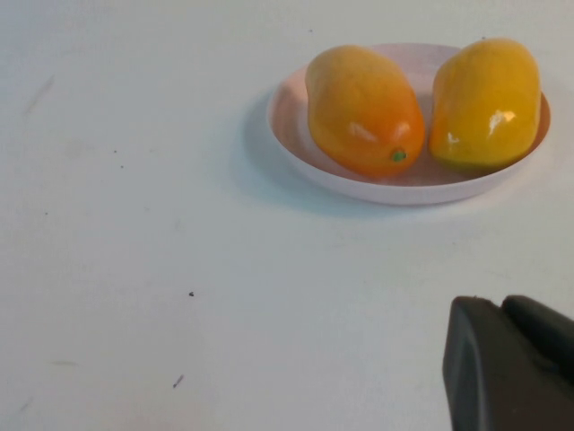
1. pixel <546, 246> or pixel <203, 142> nearer to camera
Tell me briefly.
Comparing pixel <546, 246> with pixel <203, 142>, the nearer to the camera is pixel <546, 246>.
2. Depth order question: does pixel <263, 71> come after pixel <57, 198> going away from the camera? Reply YES or NO.
YES.
3. From this vantage point, how far off is pixel <330, 211>? Tell me briefly.
Pixel <330, 211> has a depth from the camera of 32.6 cm.
4. So how far away from us is pixel <444, 279> in this picture? Tell me briefly.
Pixel <444, 279> lies at roughly 27.9 cm from the camera.
5. What depth does the camera see pixel <427, 233> at? Tell me briefly.
Looking through the camera, pixel <427, 233> is about 30.5 cm away.
6. Pixel <546, 246> is how far from pixel <57, 198>? Tell me briefly.
The actual distance between pixel <57, 198> and pixel <546, 246> is close to 29.8 cm.
7. Any idea how far pixel <203, 142> is from pixel <427, 233>? Tell me briefly.
distance from pixel <203, 142> to pixel <427, 233> is roughly 17.6 cm
